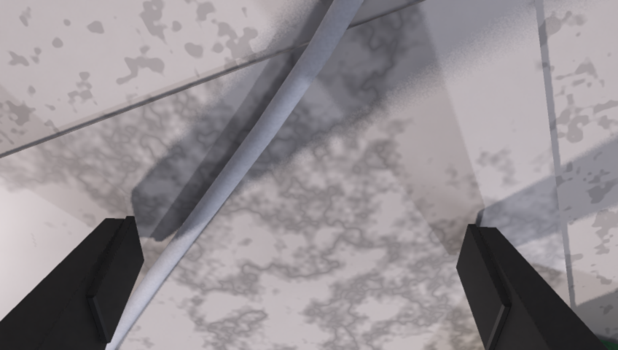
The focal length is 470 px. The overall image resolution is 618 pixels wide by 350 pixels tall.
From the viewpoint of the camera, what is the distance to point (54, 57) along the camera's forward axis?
4.27 inches

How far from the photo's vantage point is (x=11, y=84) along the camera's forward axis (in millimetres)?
112

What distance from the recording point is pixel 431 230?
0.13 meters

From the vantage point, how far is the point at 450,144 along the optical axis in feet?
0.39

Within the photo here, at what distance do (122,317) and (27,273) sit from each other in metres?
0.03

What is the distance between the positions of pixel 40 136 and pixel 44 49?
0.079 feet

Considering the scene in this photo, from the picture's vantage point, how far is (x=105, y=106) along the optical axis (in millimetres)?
115

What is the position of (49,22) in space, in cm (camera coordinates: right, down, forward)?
(-5.7, -3.4, 10.4)

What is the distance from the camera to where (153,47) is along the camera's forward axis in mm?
107

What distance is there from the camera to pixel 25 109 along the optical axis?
0.12m

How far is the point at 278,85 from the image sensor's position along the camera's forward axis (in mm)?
110

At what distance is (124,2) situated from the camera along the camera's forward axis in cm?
10.1

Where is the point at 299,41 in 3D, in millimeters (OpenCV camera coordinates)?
(-2, -30, 105)

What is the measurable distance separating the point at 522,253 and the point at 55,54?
13.3 centimetres

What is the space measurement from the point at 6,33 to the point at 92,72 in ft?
0.06

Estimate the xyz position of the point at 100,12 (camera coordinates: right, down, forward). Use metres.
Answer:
(-0.045, -0.035, 0.103)

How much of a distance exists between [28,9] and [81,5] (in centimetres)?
1.2
